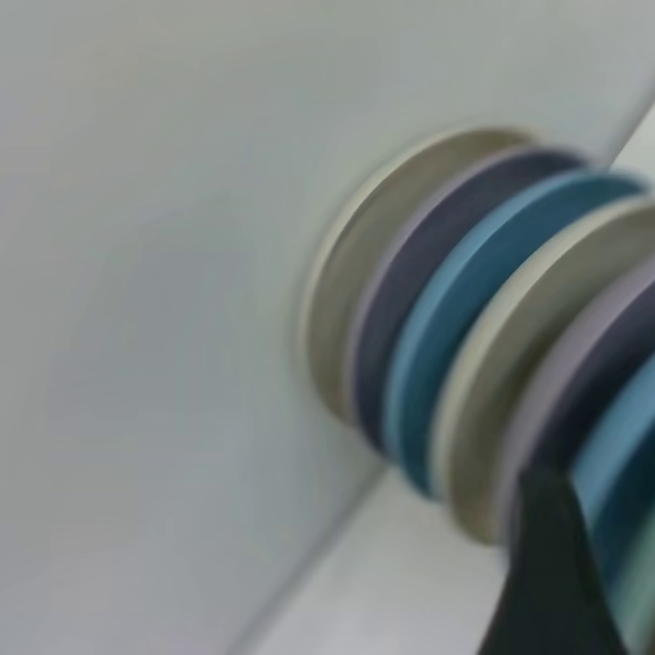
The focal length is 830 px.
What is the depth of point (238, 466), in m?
0.473
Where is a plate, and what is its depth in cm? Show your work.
Position in the image: (531, 310)
Opposite edges: (439, 497), (645, 196)
Apparent size = sqrt((645 - 439)^2 + (497 - 196)^2) = 365 px
Actual size ≈ 16.6 cm
Depth = focal length * actual size / apparent size = 830 * 16.6 / 365 = 37.7 cm
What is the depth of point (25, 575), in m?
0.399
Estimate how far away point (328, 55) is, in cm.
37.8
